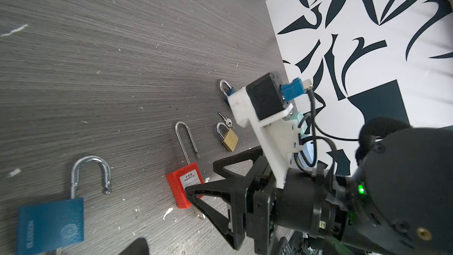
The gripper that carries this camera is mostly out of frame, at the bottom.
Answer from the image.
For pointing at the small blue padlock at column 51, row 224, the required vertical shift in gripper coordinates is down.
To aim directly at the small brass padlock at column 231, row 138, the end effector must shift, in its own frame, down.
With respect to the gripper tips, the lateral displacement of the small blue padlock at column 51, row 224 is 139 mm left.
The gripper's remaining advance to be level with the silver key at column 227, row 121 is 271 mm.
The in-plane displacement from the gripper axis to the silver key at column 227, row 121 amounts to 6 mm left and 26 mm down.
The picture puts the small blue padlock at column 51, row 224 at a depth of 138 mm.
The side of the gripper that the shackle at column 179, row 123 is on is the left.
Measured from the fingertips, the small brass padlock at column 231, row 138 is 248 mm away.
